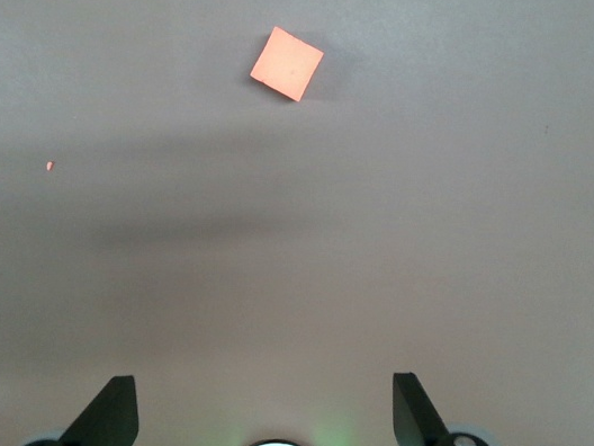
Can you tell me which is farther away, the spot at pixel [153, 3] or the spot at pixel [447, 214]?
the spot at pixel [447, 214]
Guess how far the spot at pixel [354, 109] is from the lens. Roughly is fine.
about 55cm
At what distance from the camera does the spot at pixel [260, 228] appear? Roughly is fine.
about 60cm
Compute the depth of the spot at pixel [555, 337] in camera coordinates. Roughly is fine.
about 65cm
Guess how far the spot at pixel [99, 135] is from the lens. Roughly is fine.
about 56cm
